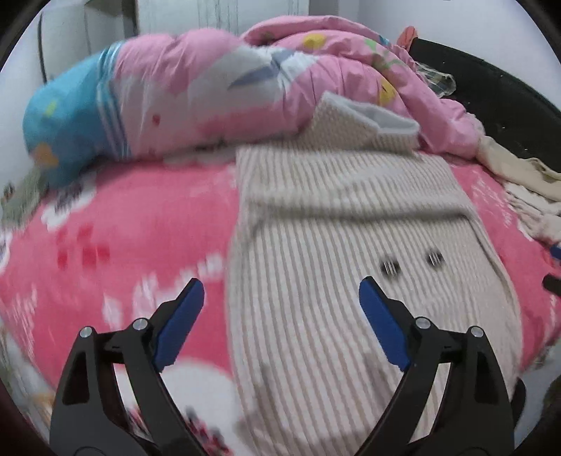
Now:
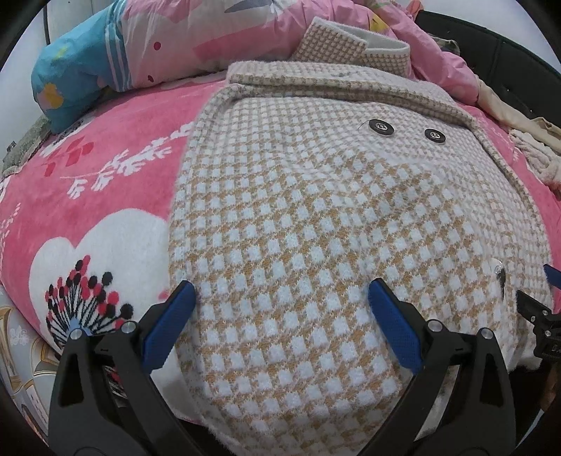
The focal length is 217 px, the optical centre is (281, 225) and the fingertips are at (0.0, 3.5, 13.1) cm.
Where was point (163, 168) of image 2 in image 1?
[208, 326]
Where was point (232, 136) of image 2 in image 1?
[264, 287]
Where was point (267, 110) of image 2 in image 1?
[289, 247]
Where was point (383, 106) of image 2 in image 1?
[392, 228]
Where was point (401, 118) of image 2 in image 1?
[407, 244]
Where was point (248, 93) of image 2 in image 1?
[268, 217]
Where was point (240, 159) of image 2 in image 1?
[276, 318]
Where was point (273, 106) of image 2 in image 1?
[294, 239]
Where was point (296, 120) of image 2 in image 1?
[317, 261]
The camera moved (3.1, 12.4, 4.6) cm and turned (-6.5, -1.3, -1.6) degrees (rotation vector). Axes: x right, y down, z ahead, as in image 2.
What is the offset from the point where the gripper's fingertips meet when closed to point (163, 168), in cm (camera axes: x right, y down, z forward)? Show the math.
In image 1: (208, 326)
Lens distortion: too large to triangulate
Depth: about 17.5 cm
Right of the camera: about -10.9 cm
Down from the camera: about -5.3 cm
Offset = (right, down, depth) - fingertips = (-10.9, -5.3, 17.5) - (0.0, 3.5, 13.1) = (-10.9, -8.8, 4.4) cm
Between the fingers? no
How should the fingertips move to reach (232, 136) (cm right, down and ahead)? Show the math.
In image 1: (264, 287)
Lens distortion: too large to triangulate
Depth: about 18.1 cm
Right of the camera: about -4.4 cm
Down from the camera: about -8.0 cm
Offset = (right, down, depth) - fingertips = (-4.4, -8.0, 18.1) - (0.0, 3.5, 13.1) = (-4.4, -11.5, 5.0) cm
Between the fingers? no
